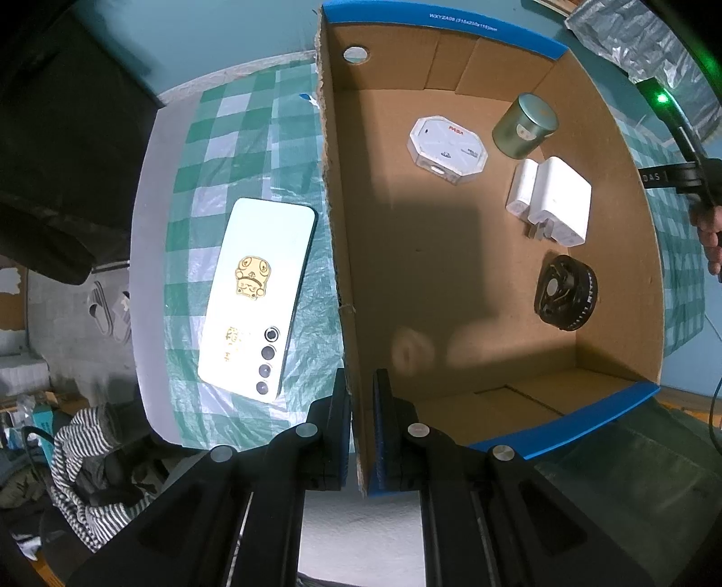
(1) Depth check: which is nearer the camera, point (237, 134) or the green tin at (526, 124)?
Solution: green tin at (526, 124)
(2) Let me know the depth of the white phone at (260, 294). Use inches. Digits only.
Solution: 8.2
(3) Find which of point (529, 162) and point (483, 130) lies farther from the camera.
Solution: point (483, 130)
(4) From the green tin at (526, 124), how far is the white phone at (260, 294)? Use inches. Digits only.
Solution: 10.3
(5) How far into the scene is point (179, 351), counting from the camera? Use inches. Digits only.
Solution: 8.3
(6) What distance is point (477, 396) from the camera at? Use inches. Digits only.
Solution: 7.9
